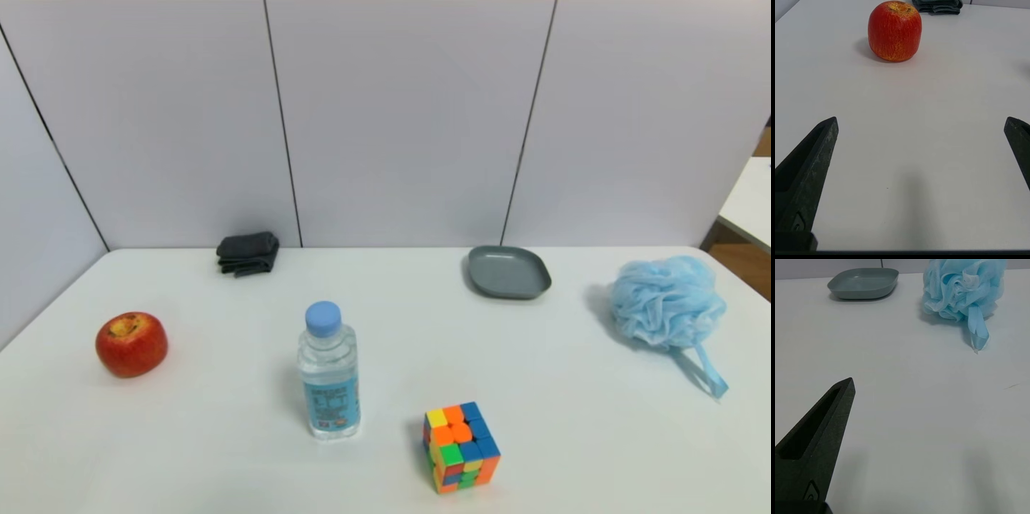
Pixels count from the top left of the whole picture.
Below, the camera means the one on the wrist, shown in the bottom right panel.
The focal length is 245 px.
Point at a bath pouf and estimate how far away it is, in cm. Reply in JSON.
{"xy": [963, 287], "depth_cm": 32.9}
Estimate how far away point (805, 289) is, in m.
0.523
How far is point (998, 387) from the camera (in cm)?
27.4
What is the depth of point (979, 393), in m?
0.267
